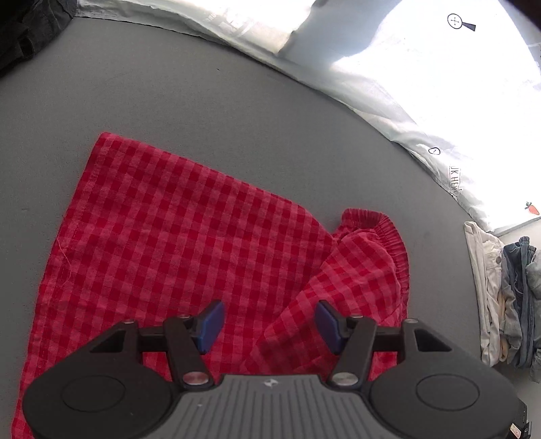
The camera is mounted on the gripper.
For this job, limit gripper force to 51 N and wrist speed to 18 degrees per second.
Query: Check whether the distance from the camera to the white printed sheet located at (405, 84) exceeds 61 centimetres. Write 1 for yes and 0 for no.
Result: 0
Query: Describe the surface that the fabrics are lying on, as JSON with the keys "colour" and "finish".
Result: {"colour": "dark grey", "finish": "smooth, matte"}
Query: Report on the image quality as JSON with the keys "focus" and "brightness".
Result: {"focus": "mostly sharp", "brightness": "moderate, with a bright area at the upper right"}
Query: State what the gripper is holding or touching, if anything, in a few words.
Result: Nothing clearly held; it's over red cloth
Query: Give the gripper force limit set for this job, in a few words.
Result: 51 N
